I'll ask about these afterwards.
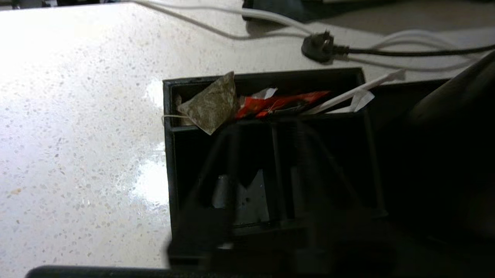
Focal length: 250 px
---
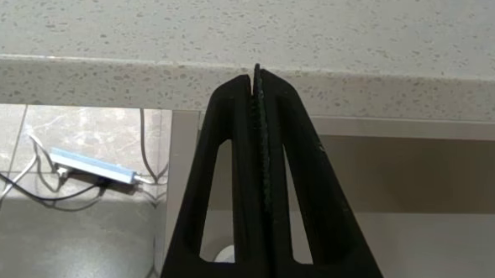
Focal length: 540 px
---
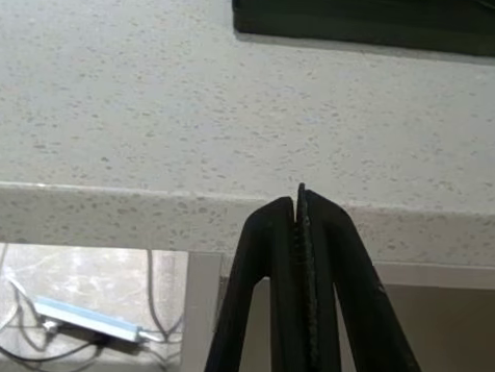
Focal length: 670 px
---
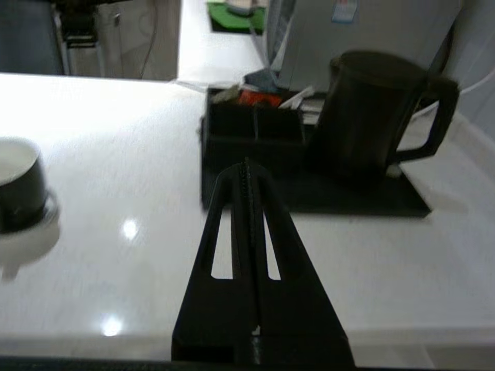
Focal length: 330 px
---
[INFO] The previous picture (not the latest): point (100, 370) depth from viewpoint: 123.0 cm
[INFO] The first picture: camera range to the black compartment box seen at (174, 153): 18.3 cm
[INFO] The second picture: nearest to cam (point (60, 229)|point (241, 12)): point (241, 12)
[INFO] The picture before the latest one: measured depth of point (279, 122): 38.1 cm
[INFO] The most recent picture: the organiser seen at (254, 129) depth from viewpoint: 53.6 cm
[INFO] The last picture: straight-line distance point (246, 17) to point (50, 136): 83.3 cm
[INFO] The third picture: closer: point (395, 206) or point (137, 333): point (395, 206)
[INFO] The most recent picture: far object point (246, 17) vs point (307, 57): point (246, 17)
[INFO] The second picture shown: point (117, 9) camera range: 34.3 cm
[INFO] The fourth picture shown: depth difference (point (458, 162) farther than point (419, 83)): 20.7 cm
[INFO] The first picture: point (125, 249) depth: 22.5 cm
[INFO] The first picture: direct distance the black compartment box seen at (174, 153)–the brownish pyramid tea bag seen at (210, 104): 4.5 cm
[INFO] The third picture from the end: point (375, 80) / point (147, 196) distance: 101.4 cm
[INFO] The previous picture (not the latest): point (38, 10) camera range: 44.9 cm
